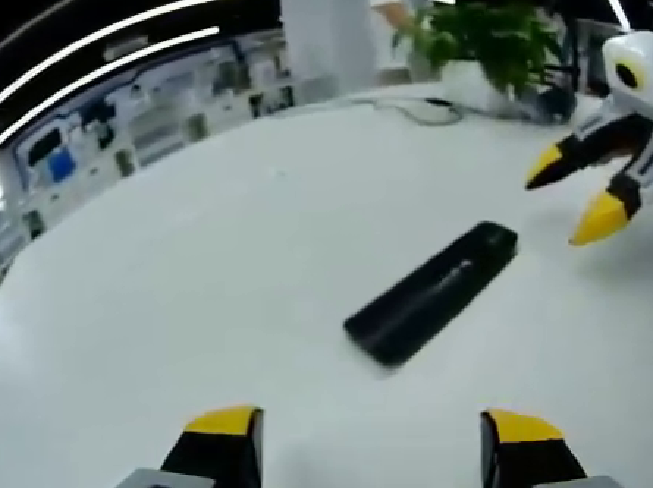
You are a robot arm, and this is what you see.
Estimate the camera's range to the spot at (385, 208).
30.0 centimetres.
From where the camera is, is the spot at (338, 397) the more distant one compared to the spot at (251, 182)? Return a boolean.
False
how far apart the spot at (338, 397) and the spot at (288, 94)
329.9 centimetres.
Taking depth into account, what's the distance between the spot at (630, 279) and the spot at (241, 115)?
274.1 centimetres.
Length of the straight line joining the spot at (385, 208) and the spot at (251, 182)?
22.0 centimetres.
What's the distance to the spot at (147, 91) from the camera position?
299.6 centimetres.
